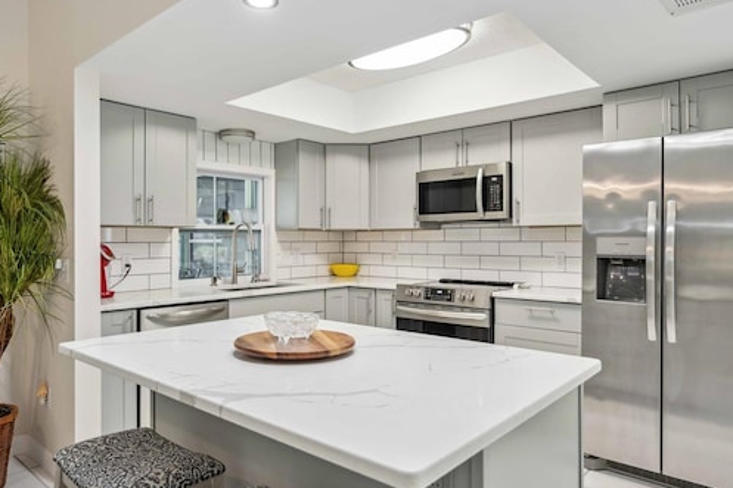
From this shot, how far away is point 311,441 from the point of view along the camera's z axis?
102 centimetres

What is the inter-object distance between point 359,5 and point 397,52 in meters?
1.12

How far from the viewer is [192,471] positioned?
4.97 feet

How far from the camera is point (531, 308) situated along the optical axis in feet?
11.4

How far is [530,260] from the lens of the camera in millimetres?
4158

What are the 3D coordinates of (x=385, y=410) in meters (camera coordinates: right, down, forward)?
(0.04, 0.38, 1.19)

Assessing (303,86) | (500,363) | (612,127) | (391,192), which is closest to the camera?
(500,363)

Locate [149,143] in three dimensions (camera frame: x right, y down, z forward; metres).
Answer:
(-1.49, -0.69, 3.51)

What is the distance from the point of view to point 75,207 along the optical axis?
2601 mm

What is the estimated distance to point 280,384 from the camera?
139cm

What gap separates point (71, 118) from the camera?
2.61 metres

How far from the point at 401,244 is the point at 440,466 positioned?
4057 mm

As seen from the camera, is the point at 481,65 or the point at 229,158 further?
the point at 229,158

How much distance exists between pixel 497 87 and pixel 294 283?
7.37ft

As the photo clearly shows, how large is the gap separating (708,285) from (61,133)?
3388 mm

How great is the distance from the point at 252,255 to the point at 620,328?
296 centimetres

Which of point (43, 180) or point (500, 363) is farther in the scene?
point (43, 180)

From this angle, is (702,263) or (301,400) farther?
(702,263)

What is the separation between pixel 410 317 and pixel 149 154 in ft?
7.39

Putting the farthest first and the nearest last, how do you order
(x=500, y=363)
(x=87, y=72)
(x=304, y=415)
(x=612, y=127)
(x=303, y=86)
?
(x=303, y=86) > (x=612, y=127) > (x=87, y=72) > (x=500, y=363) > (x=304, y=415)

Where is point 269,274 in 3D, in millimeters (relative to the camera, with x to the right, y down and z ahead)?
(-895, 283, 4731)

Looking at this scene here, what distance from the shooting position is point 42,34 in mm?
2928

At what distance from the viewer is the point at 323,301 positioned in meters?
4.37
